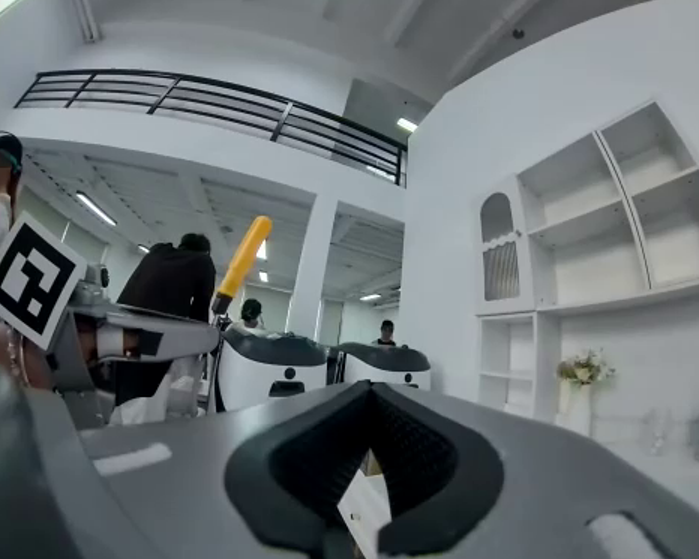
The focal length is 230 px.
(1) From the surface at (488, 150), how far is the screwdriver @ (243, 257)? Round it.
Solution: 169 cm
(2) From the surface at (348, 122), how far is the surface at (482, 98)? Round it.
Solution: 161 cm
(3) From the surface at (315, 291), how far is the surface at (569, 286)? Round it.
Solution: 167 cm
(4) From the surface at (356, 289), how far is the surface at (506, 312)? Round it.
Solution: 539 cm
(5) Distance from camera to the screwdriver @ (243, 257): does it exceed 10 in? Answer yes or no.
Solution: No
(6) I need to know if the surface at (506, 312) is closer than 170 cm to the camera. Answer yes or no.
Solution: Yes
